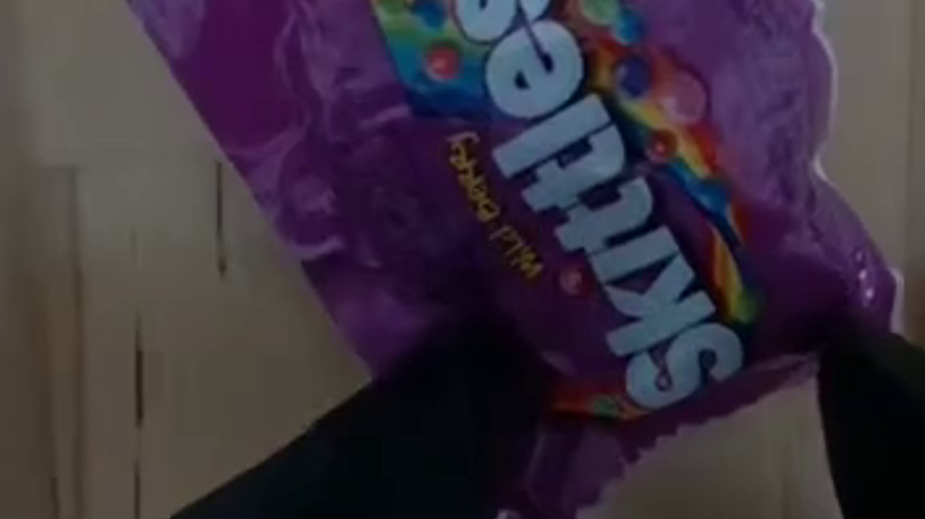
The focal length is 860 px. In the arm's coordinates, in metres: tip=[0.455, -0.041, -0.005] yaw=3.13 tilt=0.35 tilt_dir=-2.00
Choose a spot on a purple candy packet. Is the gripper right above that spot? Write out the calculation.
Purple candy packet: pixel (491, 48)
Spot straight below the gripper: (638, 344)
Gap right in the image ≈ -0.020 m
Gap up in the image ≈ 0.035 m
Image right, in the arm's axes = (cos(yaw), sin(yaw)) = (cos(3.13), sin(3.13)) = (-1.000, 0.012)
Image up, in the arm's axes = (-sin(yaw), cos(yaw)) = (-0.012, -1.000)
Move = gap right * image right + gap up * image up = -0.020 * (-1.000, 0.012) + 0.035 * (-0.012, -1.000) = (0.020, -0.035) m
Target = tip + move = (0.455, -0.041) + (0.020, -0.035) = (0.475, -0.076) m
Length of the move = sqrt(0.020^2 + (-0.035)^2) = 0.040 m
Lined up (within 0.02 m)? 0.040 >= 0.02, so no
